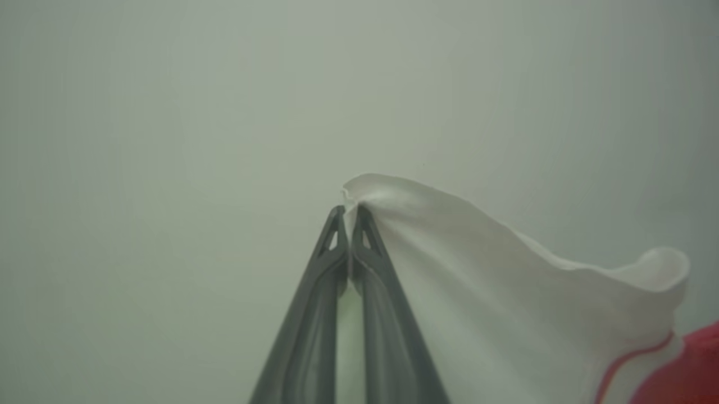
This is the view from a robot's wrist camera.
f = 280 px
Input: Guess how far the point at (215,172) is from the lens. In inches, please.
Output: 18.9 in
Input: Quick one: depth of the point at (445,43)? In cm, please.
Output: 46.2 cm
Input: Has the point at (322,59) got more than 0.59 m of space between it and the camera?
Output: No
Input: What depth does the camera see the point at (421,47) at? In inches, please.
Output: 18.4 in
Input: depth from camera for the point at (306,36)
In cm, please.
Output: 41.7 cm
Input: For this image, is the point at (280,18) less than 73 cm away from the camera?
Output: Yes
